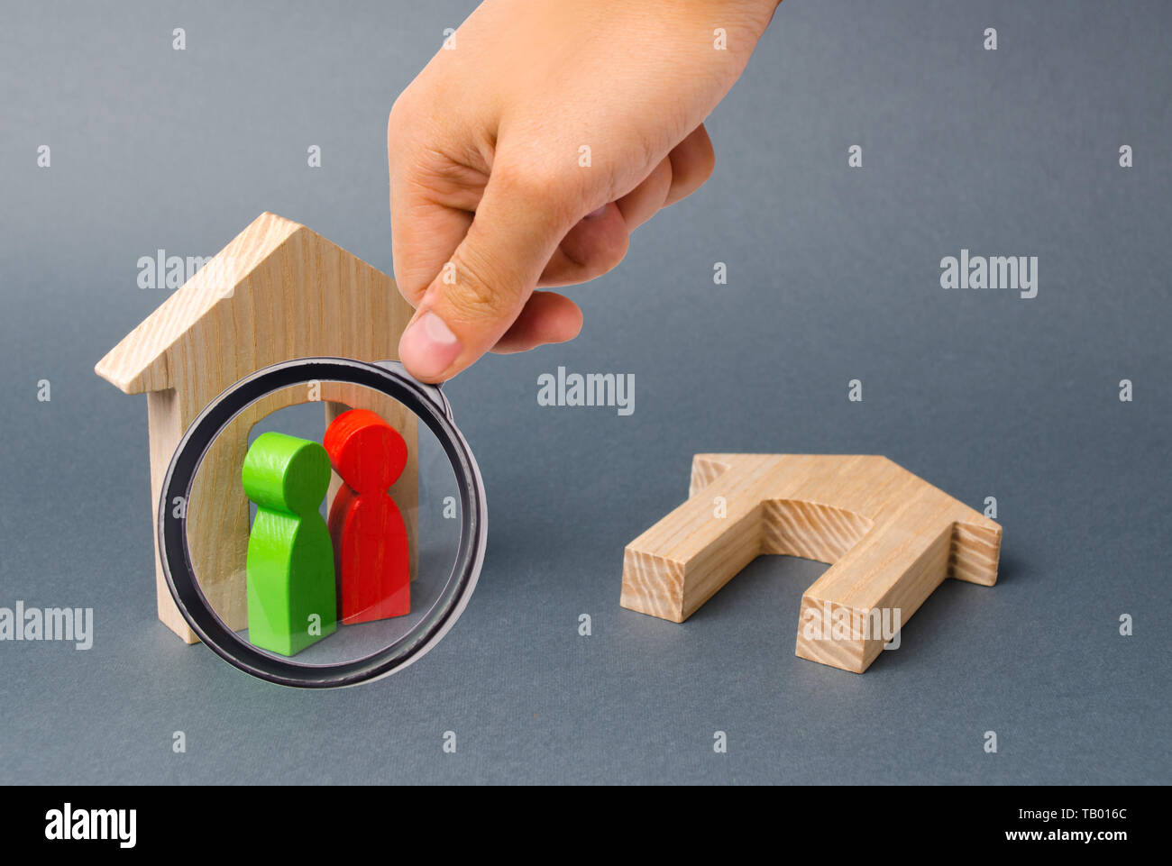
Q: Is point (544, 47) less than 25 cm out from the lens? (Y/N)
A: N.
Q: Estimate the real-world distance between the green wooden figurine near (288, 545) and the red wooden figurine near (367, 519). [cm] No need to be exact. Tell me briefly.
A: About 2 cm apart.
Q: What's the distance from my viewpoint to the wooden house figurine near (235, 343)? [cm] No need to be exact. Tell me briefly.
A: Around 48 cm.
